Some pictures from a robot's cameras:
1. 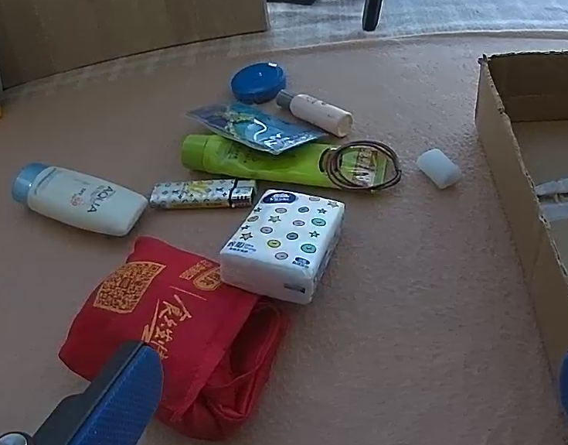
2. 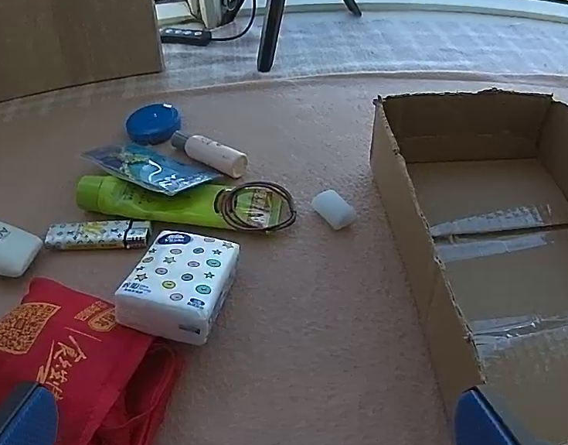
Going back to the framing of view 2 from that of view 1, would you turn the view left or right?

right

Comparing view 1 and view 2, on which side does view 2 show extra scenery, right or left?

right

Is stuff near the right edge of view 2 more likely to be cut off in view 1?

yes

